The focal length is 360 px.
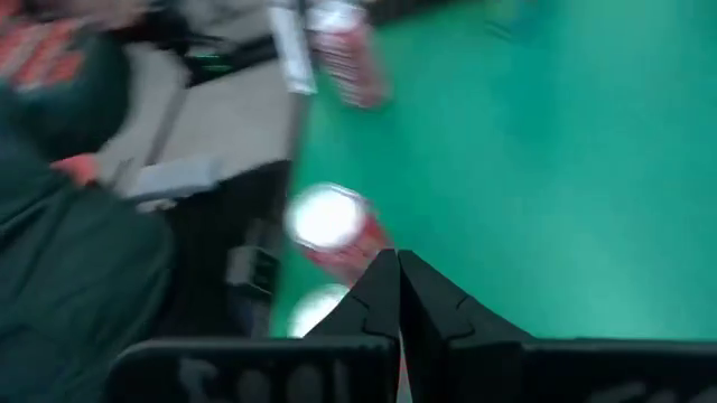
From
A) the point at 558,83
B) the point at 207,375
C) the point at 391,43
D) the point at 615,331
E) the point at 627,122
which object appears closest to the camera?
the point at 207,375

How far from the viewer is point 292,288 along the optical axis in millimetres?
383

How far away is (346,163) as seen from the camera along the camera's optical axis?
1.527ft

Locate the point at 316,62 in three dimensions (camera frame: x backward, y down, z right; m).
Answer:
(-0.608, -0.240, -0.081)

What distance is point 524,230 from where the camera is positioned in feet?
1.09

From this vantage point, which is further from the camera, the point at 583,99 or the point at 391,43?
the point at 391,43

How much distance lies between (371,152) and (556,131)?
0.689 ft

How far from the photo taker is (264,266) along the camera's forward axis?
38.1 cm

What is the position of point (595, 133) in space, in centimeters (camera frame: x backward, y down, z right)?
(-36.4, -7.2, 23.4)

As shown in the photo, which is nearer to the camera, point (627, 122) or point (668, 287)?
point (668, 287)

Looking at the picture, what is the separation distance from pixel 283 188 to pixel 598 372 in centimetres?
47.0

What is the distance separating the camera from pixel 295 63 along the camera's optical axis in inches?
22.83

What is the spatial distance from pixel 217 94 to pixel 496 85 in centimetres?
227.7

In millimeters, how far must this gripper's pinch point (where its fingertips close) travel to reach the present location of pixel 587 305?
243

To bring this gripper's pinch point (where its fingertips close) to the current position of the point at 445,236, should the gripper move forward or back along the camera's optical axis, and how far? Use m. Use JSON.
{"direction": "forward", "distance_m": 0.249}

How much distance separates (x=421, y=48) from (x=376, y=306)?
536mm

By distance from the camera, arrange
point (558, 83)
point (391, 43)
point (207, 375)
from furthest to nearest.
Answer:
1. point (391, 43)
2. point (558, 83)
3. point (207, 375)

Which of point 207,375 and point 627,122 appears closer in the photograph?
point 207,375

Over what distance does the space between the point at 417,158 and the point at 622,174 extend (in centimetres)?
20.2

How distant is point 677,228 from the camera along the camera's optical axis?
28.9cm

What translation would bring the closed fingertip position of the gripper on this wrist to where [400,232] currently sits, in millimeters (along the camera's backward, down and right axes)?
(-271, 10, 27)

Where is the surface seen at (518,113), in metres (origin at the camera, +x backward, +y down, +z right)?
(-0.411, -0.104, 0.175)

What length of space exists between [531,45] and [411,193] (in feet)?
0.84

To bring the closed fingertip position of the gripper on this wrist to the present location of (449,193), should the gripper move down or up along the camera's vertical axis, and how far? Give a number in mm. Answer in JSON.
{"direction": "up", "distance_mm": 31}

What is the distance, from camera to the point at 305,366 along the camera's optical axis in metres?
0.03

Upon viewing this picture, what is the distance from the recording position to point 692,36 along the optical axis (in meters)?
0.38

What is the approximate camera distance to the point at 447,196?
38.5 centimetres
